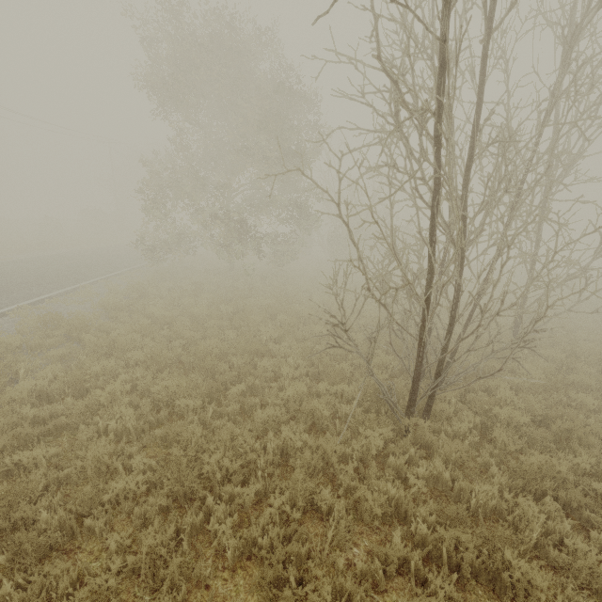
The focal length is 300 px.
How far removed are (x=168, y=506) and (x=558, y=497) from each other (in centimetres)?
588

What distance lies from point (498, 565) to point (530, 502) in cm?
108

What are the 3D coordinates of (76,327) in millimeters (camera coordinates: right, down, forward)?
(-6947, 830, 9320)

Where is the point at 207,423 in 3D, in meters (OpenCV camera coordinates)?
(-1.81, 2.37, 5.81)

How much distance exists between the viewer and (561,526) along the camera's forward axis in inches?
162

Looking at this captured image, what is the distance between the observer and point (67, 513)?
3.76m

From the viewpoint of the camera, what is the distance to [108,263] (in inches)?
765

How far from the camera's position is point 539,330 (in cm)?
641

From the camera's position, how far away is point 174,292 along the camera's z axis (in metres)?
13.2

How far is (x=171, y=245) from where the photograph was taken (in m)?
19.0

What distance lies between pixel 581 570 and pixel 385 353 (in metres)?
5.64

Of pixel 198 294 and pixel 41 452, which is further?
pixel 198 294

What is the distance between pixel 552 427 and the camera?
18.9 feet

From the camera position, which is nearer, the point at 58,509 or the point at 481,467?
the point at 58,509

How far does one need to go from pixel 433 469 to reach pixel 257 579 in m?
3.02

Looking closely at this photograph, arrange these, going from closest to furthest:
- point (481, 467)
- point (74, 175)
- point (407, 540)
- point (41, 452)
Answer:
point (407, 540)
point (41, 452)
point (481, 467)
point (74, 175)

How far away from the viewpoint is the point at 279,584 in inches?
132

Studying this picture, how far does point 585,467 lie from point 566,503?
123cm

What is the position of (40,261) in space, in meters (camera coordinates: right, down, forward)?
(-15.70, -2.36, 18.17)

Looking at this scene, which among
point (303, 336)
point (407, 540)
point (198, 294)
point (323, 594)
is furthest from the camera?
point (198, 294)

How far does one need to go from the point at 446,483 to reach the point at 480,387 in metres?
3.74

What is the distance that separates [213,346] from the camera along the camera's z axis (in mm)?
8195

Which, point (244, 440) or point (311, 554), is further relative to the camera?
point (244, 440)
